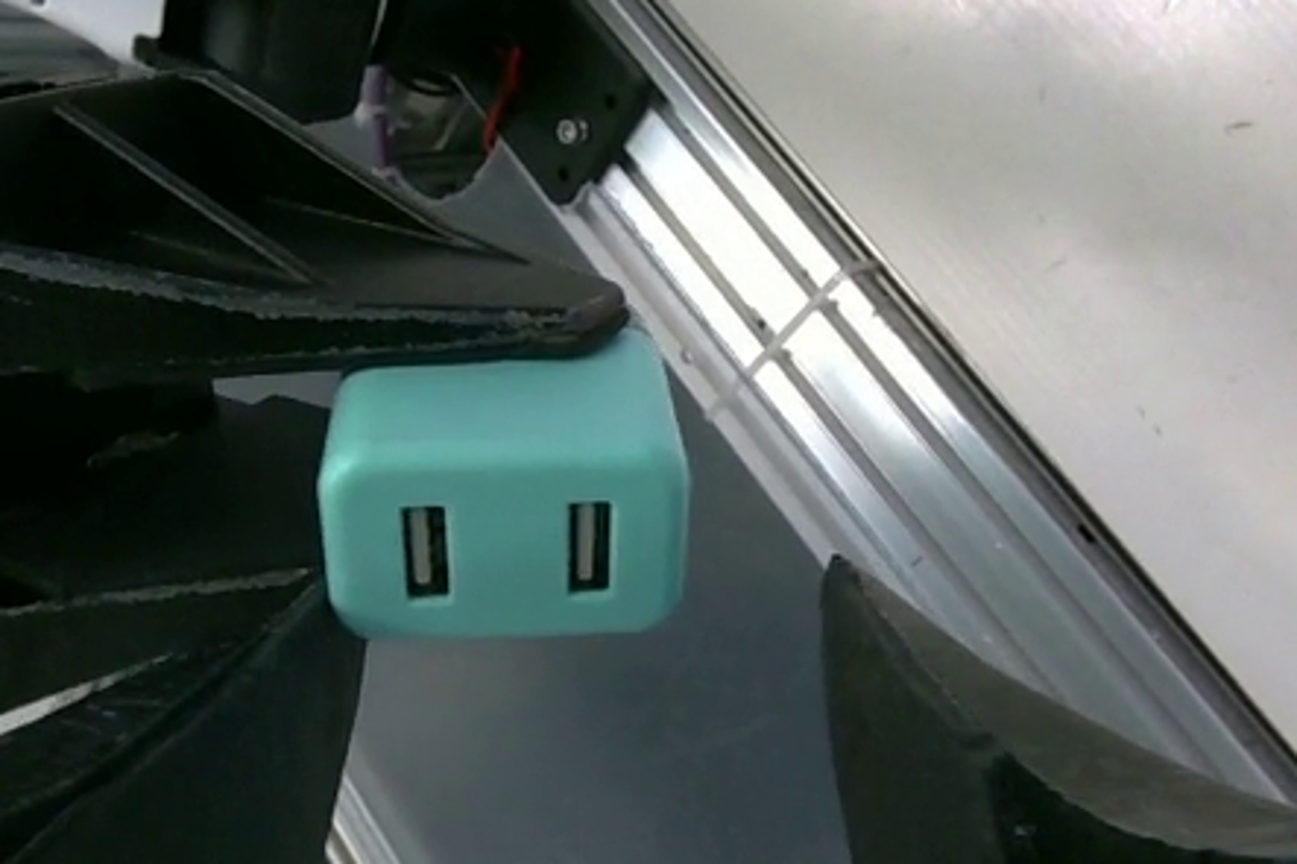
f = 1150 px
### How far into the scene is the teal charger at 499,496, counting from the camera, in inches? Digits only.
4.9

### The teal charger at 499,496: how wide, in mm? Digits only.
40

